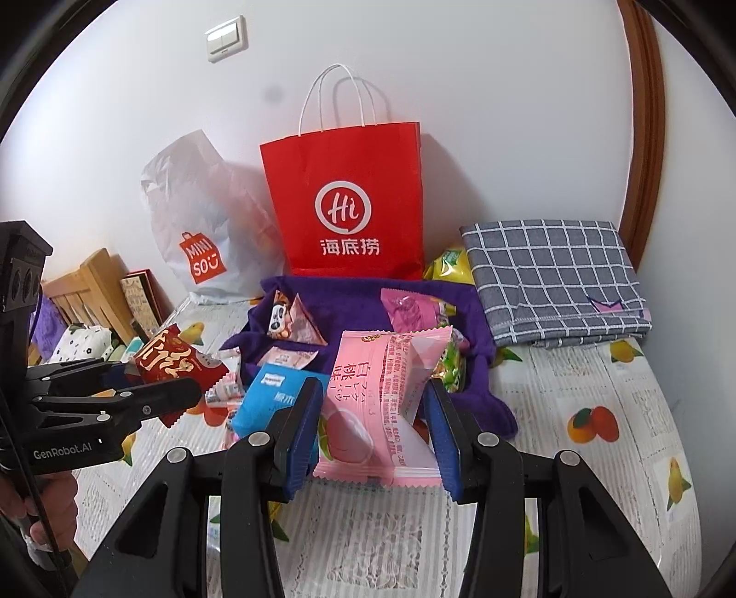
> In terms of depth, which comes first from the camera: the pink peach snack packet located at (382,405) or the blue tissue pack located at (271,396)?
pink peach snack packet
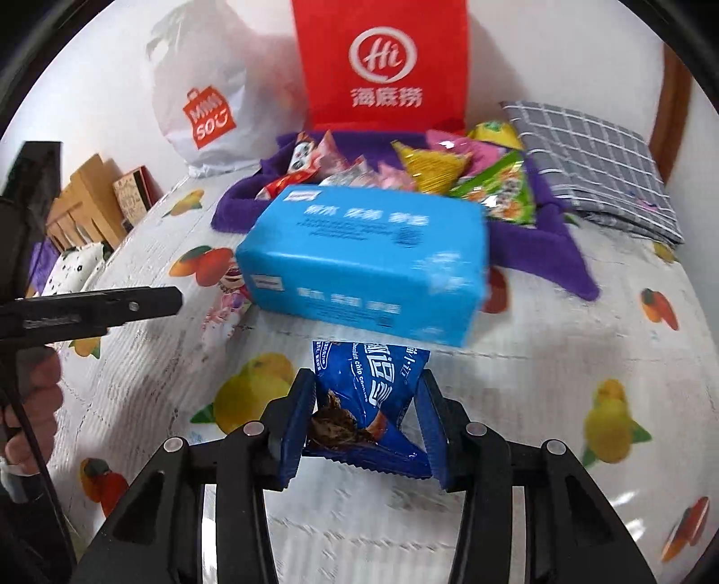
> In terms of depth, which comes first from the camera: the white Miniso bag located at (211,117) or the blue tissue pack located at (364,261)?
blue tissue pack
